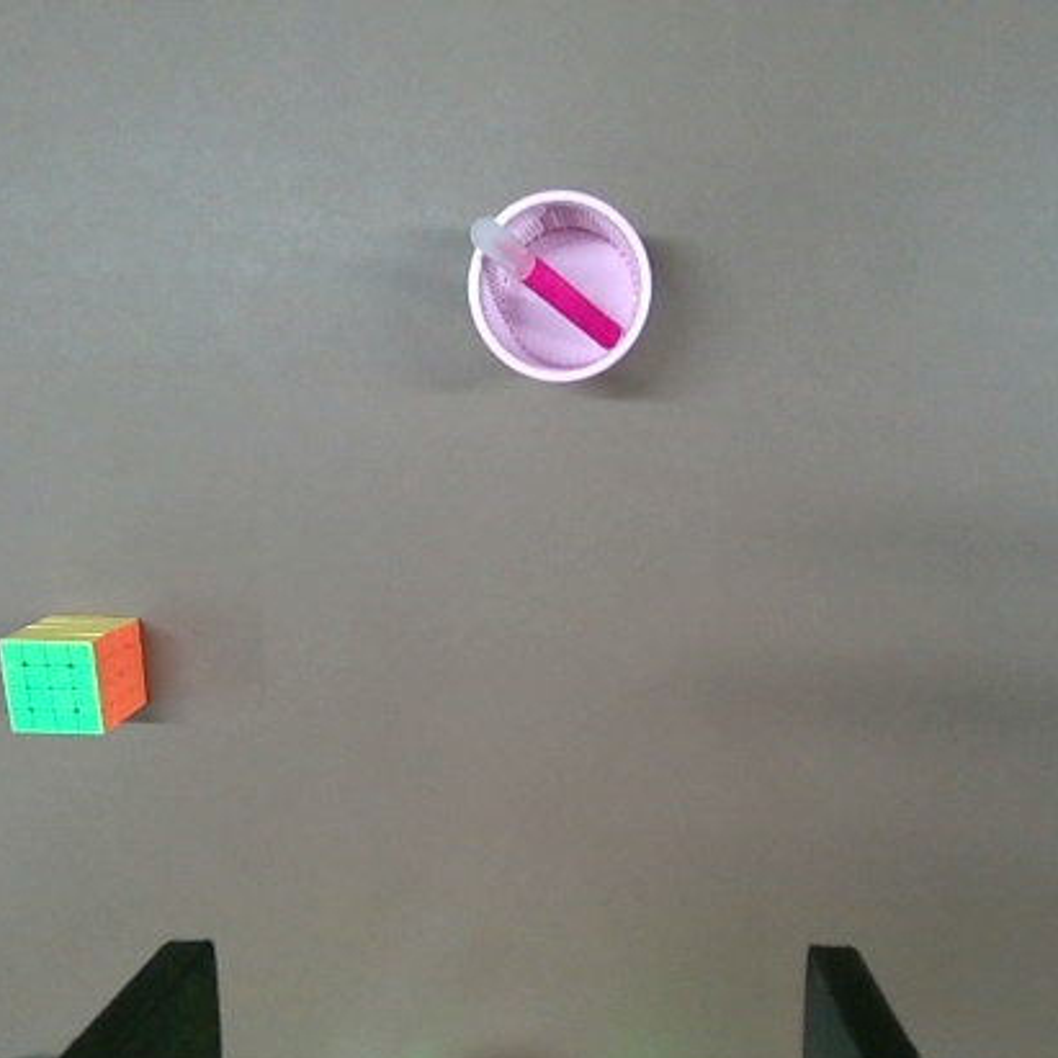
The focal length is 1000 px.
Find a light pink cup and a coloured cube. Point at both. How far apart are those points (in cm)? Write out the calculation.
Light pink cup: pixel (562, 225), depth ≈ 54.0 cm
Coloured cube: pixel (70, 670), depth ≈ 59.6 cm
Offset in the image plane ≈ 38.3 cm
Depth offset = 59.6 - 54.0 = 5.6 cm
Total distance = √(offset in the image plane² + depth offset²) = √(38.3² + 5.6²) = 38.7 cm
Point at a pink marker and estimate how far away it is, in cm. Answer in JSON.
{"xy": [490, 232], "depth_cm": 46.7}
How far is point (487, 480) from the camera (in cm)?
61.1
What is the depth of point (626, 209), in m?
0.565
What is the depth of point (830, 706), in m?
0.638
